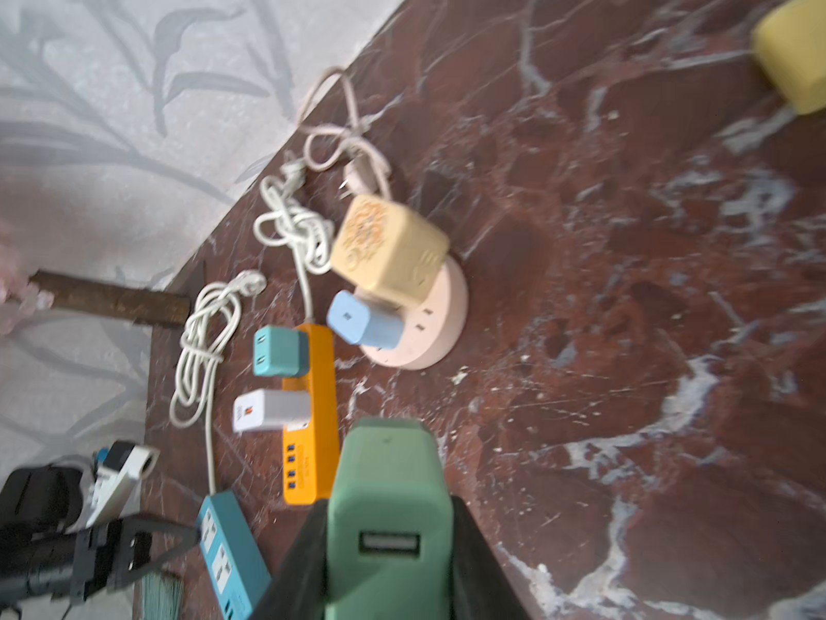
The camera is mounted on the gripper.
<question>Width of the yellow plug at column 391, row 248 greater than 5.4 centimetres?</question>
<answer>yes</answer>
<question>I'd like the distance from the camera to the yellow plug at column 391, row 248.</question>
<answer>22.3 centimetres</answer>
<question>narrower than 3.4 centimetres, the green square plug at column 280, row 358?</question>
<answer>no</answer>
